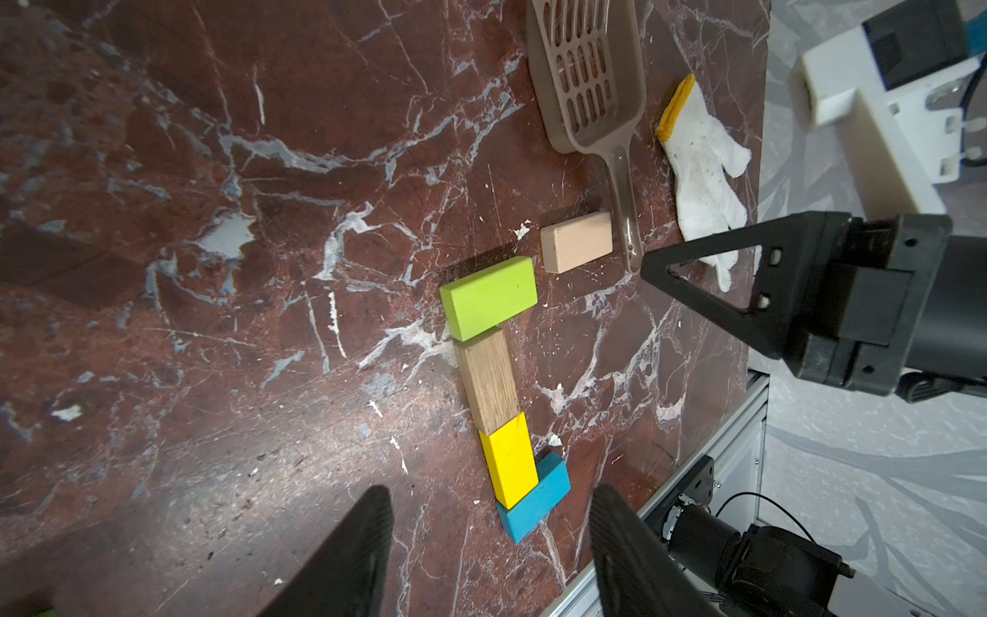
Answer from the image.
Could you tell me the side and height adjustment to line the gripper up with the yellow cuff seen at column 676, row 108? 15.9 centimeters right, then 9.7 centimeters up
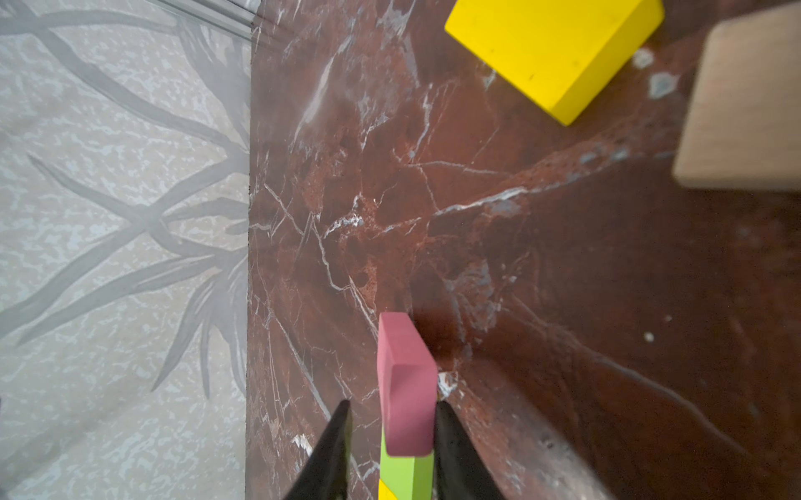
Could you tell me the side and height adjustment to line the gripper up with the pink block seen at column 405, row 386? 0.4 centimeters right, then 1.4 centimeters up
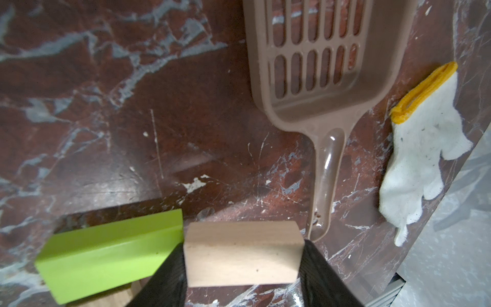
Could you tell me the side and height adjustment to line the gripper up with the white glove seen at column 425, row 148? 18.3 centimeters right, then 1.4 centimeters up
